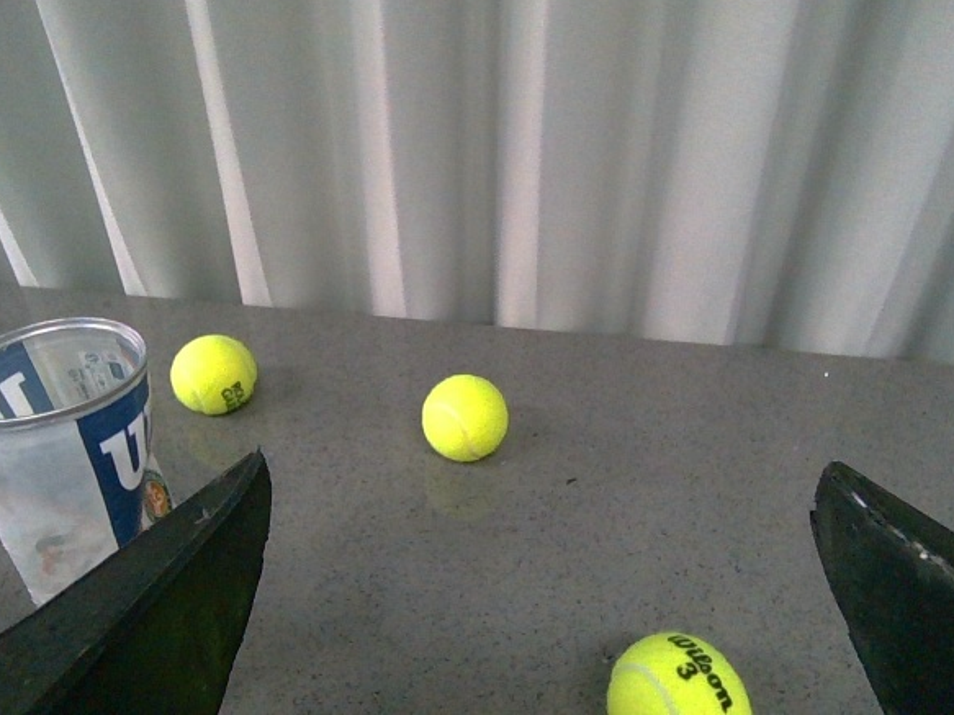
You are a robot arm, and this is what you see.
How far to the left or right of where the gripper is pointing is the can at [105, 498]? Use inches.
6.5 left
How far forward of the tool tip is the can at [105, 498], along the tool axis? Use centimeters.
12.3
